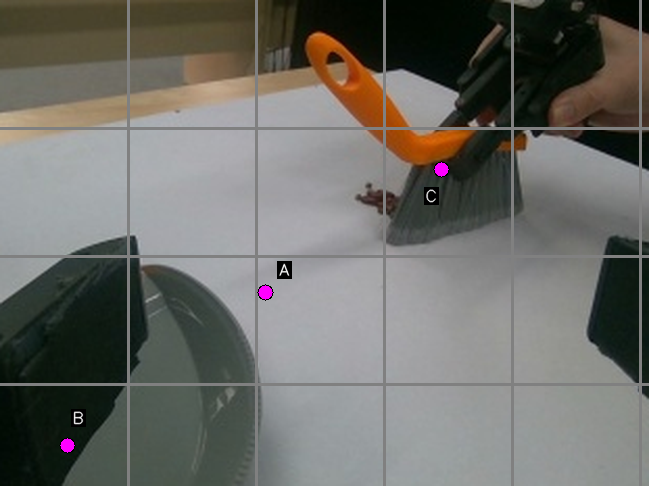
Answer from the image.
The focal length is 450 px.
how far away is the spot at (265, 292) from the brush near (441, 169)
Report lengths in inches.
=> 6
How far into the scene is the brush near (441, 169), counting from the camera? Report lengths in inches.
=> 13
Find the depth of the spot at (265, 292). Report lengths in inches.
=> 11
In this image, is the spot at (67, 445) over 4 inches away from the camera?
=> nope
